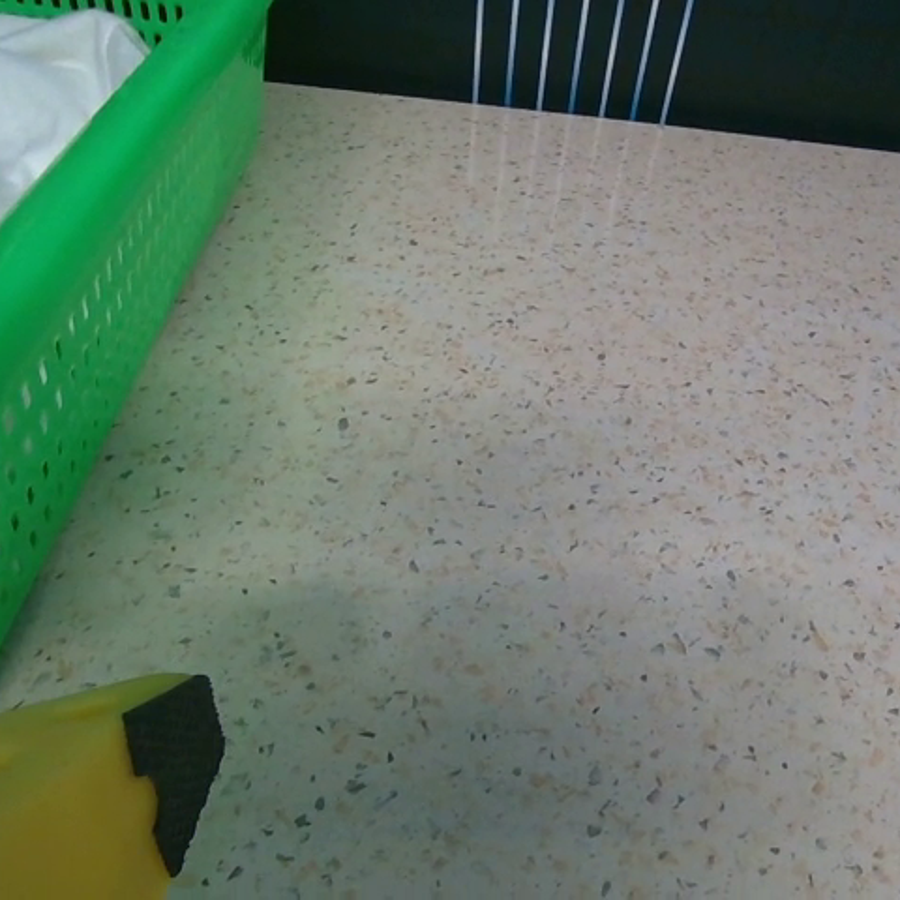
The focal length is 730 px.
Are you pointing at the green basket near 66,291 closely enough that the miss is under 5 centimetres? no
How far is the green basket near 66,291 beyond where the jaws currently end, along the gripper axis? 50 millimetres in the pointing direction.
